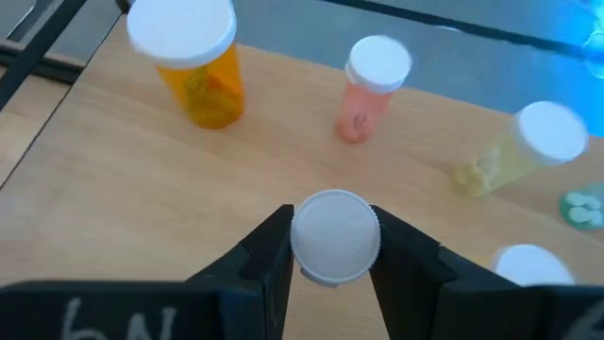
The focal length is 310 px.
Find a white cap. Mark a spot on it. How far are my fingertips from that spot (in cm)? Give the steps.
Where the fingertips would meet: pixel (331, 222), depth ≈ 10.9 cm
White cap: pixel (336, 255), depth ≈ 8.7 cm
Ahead = object depth - fingertip depth = 8.7 - 10.9 = -2.2 cm
Right of the fingertips ≈ -0.1 cm
Down from the fingertips ≈ 0.6 cm
Straight-line distance = √(ahead² + right² + down²) = √((-2.2)² + (-0.1)² + 0.6²) = 2.3 cm
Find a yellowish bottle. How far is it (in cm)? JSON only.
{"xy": [514, 150], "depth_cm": 12.6}
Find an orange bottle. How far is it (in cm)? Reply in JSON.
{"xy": [193, 70], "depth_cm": 13.6}
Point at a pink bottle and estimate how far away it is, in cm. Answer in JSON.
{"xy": [367, 90], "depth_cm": 13.5}
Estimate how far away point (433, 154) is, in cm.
18.0
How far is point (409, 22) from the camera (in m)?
1.216
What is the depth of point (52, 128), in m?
0.178
